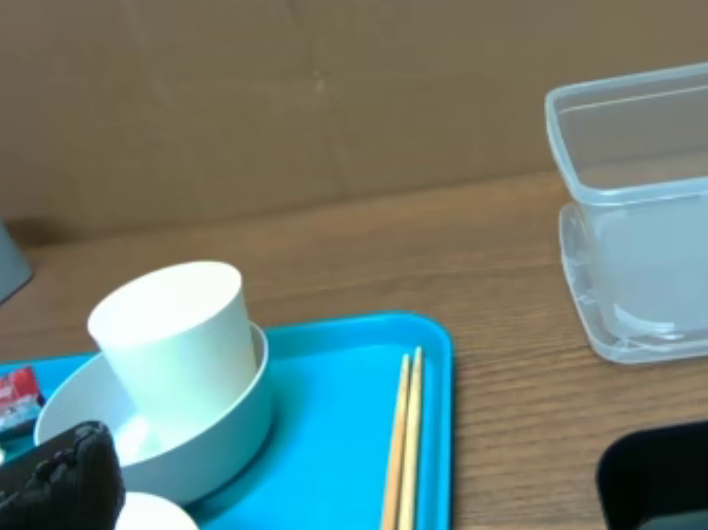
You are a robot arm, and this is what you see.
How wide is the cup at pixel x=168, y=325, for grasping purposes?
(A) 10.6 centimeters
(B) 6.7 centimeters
(B) 6.7 centimeters
